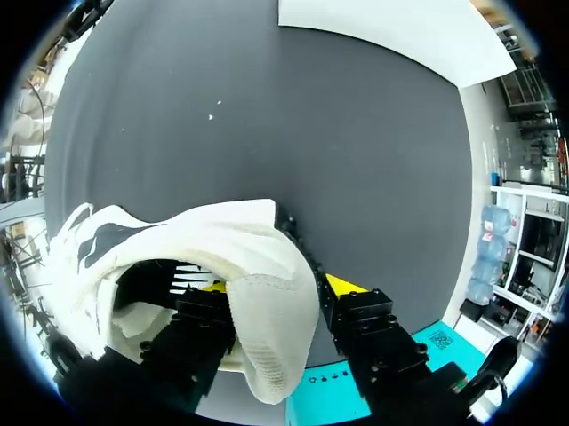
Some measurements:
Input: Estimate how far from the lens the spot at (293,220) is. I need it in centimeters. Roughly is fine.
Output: About 15 centimeters.
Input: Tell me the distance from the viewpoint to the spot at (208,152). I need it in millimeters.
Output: About 137 millimeters.
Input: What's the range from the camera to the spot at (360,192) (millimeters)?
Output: About 157 millimeters.
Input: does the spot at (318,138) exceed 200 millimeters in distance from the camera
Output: No.
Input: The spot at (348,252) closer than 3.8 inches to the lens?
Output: No.
